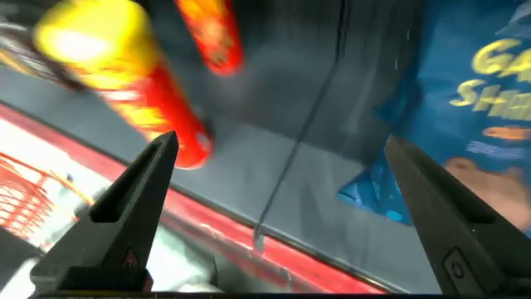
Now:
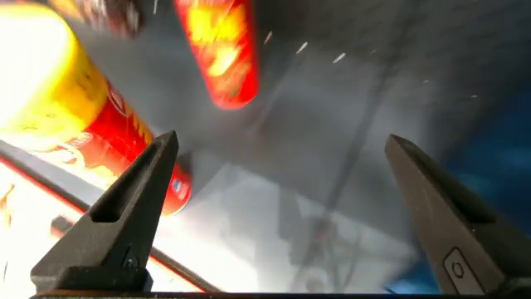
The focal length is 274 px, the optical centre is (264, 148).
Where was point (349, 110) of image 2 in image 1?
[321, 59]
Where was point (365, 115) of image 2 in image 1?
[334, 61]
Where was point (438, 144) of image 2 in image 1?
[395, 79]
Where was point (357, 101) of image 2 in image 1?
[326, 50]
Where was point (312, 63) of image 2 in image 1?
[284, 19]
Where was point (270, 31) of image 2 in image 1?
out of view
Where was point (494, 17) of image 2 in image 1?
out of view
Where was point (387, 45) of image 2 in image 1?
out of view
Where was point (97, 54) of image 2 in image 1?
hidden
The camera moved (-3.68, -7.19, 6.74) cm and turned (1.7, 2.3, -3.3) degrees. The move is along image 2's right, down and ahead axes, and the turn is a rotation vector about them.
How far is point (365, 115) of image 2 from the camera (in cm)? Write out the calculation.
Match in image 1: (334, 61)
Lens distortion: small
Without the rotation = (334, 61) rotated by (-1.7, -2.3, 3.3) degrees = (326, 74)
Shift in y = 74 - 115 = -41 px
Pixels from centre = 74 - 148 = -74 px
Depth = (focal length * move down - pixels from centre * move ahead) / shift = (274 * (-7.19) - (-74) * 6.74) / (-41) = (-1970.06 - (-498.76)) / (-41) = -1471.3 / (-41) = 35.9 cm
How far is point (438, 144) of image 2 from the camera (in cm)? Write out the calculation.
Match in image 1: (395, 79)
Lens distortion: small
Without the rotation = (395, 79) rotated by (-1.7, -2.3, 3.3) degrees = (384, 96)
Shift in x = 384 - 438 = -54 px
Pixels from centre = 384 - 264 = 120 px
Depth = (focal length * move right - pixels from centre * move ahead) / shift = (274 * (-3.68) - 120 * 6.74) / (-54) = (-1008.32 - 808.8) / (-54) = -1817.12 / (-54) = 33.7 cm
